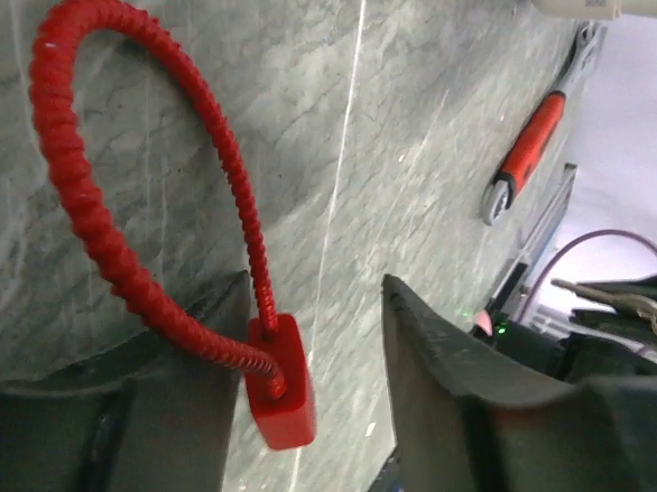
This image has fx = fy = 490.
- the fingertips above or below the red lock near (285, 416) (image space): above
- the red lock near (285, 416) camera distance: 5 inches
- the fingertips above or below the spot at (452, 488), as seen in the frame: above
